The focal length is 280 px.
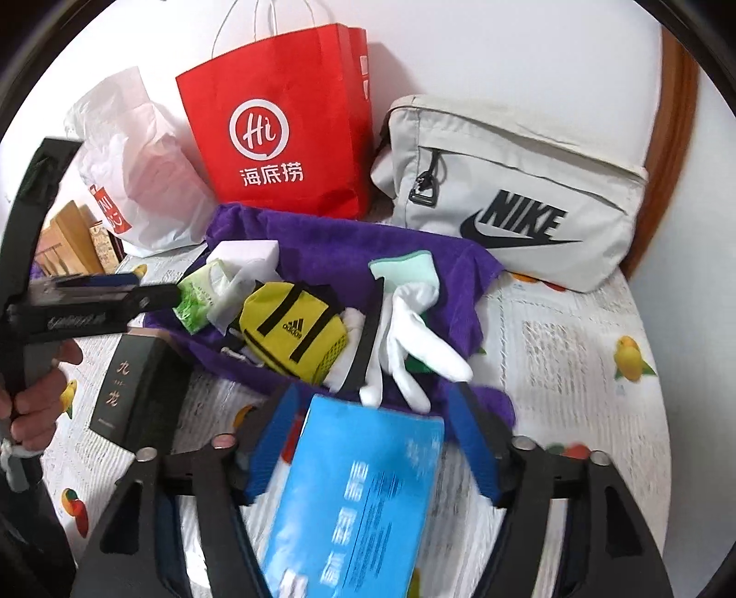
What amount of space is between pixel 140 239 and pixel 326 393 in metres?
0.41

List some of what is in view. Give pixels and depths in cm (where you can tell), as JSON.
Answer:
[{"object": "grey Nike bag", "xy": [514, 197], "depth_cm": 24.9}, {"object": "dark green box", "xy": [134, 391]}, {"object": "green tissue pack", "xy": [198, 299], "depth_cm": 26.2}, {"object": "white plastic bag", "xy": [137, 169]}, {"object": "tablecloth", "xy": [574, 368], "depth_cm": 23.2}, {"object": "white sponge block", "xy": [248, 253], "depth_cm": 29.2}]

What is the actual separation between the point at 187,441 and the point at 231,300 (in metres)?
0.15

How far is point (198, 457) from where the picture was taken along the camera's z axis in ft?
0.21

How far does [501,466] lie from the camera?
0.07 metres

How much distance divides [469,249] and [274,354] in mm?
223

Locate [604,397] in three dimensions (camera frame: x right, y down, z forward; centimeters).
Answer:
(23.3, 8.6, 20.7)

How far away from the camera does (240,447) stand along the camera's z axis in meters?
0.07

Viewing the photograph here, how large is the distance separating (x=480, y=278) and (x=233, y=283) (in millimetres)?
262

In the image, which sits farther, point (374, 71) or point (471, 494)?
point (374, 71)

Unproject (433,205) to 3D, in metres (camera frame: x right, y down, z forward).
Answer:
(0.064, -0.116, 0.286)

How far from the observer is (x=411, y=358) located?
0.732 feet

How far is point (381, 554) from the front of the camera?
4.41 inches

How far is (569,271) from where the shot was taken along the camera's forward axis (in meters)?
0.28

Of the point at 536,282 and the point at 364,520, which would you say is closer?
the point at 364,520

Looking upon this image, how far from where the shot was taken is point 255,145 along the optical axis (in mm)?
287

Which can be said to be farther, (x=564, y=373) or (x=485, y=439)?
(x=564, y=373)

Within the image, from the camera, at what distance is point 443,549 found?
0.492 ft
